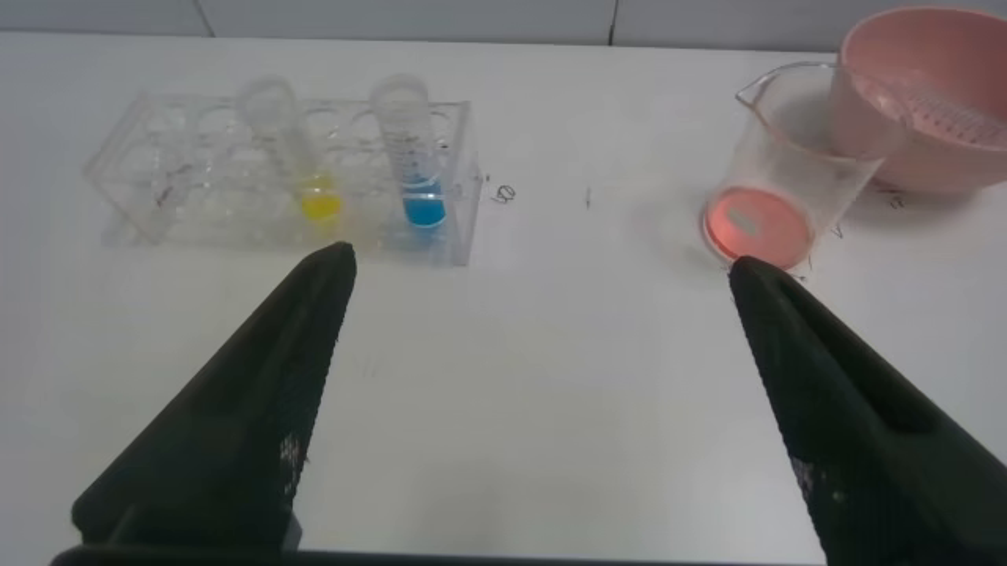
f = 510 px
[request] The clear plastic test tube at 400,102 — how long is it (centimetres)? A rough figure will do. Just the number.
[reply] 10
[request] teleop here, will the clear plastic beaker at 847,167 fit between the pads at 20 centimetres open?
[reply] Yep.
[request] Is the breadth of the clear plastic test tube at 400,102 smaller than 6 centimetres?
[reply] Yep.
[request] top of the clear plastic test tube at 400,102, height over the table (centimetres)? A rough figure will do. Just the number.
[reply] 12
